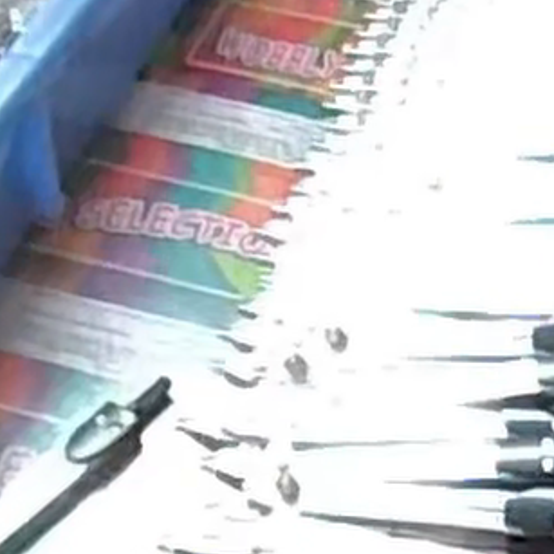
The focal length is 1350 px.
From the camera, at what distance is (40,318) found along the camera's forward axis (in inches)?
17.70

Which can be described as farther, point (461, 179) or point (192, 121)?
point (192, 121)

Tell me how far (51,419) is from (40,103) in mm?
99

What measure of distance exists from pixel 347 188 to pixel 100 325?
99mm

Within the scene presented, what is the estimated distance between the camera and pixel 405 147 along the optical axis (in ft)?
1.60

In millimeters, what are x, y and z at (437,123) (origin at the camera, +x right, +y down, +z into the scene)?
(60, -57, 495)

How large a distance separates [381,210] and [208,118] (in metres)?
0.10

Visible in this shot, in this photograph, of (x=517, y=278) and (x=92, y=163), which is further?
(x=92, y=163)

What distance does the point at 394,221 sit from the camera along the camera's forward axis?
458 mm

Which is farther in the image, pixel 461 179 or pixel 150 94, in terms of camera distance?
pixel 150 94

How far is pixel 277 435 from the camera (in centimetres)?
40.3

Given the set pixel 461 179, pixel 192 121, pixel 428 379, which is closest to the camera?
pixel 428 379

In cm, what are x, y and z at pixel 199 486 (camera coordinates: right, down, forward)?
(-2.2, 6.1, 40.1)

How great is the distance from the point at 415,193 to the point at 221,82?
113 mm

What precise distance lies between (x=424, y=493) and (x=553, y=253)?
0.310 ft

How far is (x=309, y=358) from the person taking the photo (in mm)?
423

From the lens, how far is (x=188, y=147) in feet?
1.67

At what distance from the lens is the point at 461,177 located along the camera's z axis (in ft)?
1.53

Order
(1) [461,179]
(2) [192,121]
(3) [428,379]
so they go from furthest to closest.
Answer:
(2) [192,121] → (1) [461,179] → (3) [428,379]

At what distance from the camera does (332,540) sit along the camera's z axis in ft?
1.23

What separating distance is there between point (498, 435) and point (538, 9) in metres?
0.21

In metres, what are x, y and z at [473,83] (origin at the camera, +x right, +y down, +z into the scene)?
(0.075, -0.074, 0.508)

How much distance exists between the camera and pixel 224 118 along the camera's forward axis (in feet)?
1.72
